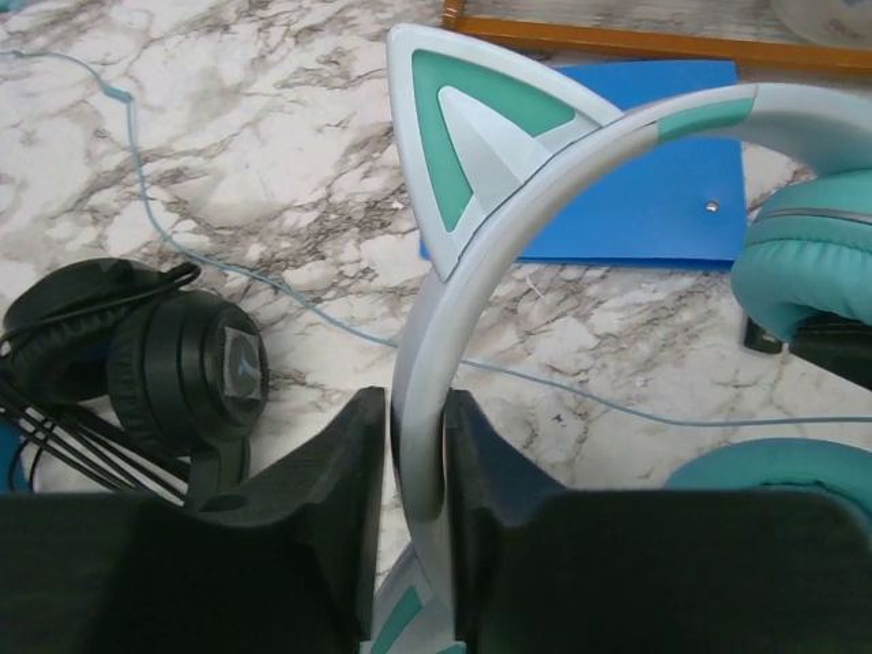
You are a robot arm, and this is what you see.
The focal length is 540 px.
Rejecting the object shown higher in the frame, which of the black headphones at (111, 327) or the cat ear would be chosen?
the black headphones
If this photo were converted to a disparity image with closer points shown lighter, which would be darker, the black headphones at (111, 327) or the cat ear?
the black headphones
In a horizontally mirrored copy of this shot, the black headphones at (111, 327) sits on which side of the cat ear, right or left?
right
After rotating the image 180 degrees, does the white headphones at (504, 139) appear to the left of the black headphones at (111, 327)?
yes
Towing the cat ear and the black headphones at (111, 327) away from the lens together, is the black headphones at (111, 327) the trailing one?
no
